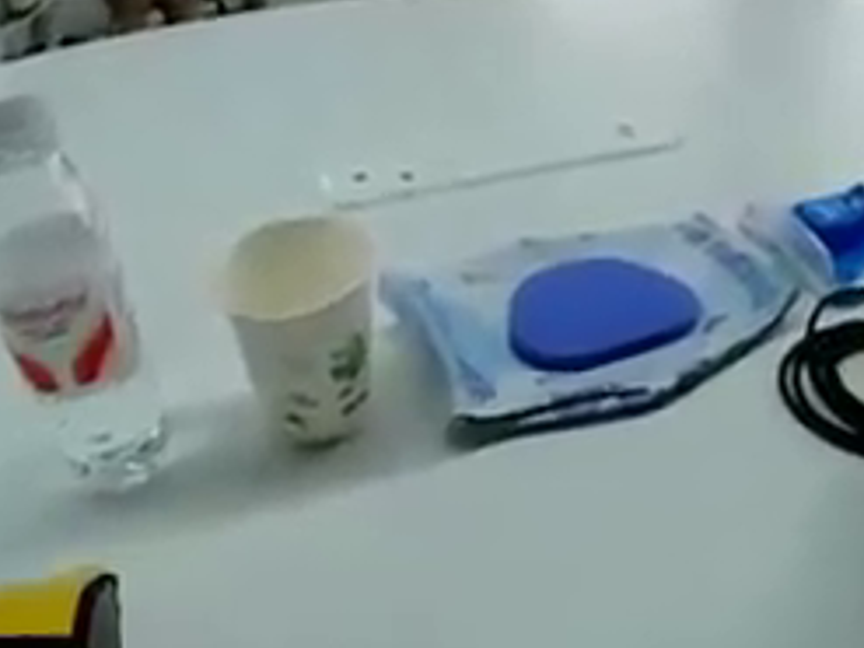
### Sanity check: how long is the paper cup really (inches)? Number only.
3.8

